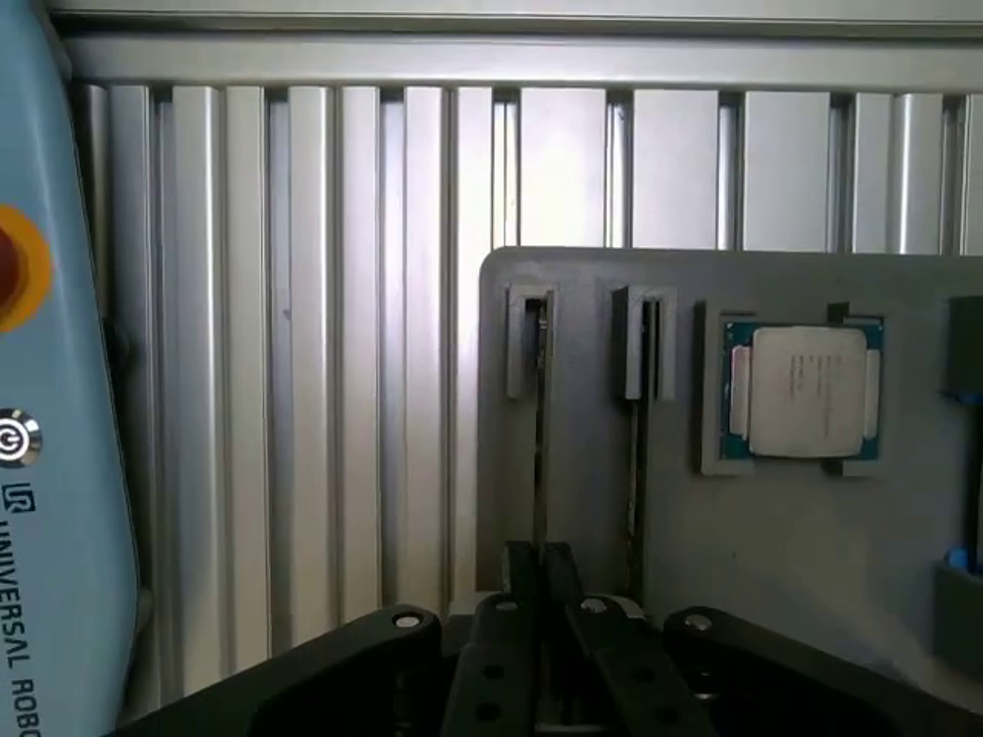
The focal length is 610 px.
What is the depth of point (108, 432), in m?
0.18
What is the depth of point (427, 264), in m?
0.21
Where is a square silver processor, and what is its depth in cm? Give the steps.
Location: (804, 403)
Edges: (733, 390), (878, 394)
Apparent span = √((878 − 733)² + (394 − 390)²) = 145 px
Physical span ≈ 4.8 cm
Depth = focal length × physical span ÷ apparent span = 610 × 4.8 ÷ 145 = 20.2 cm
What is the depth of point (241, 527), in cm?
21.5
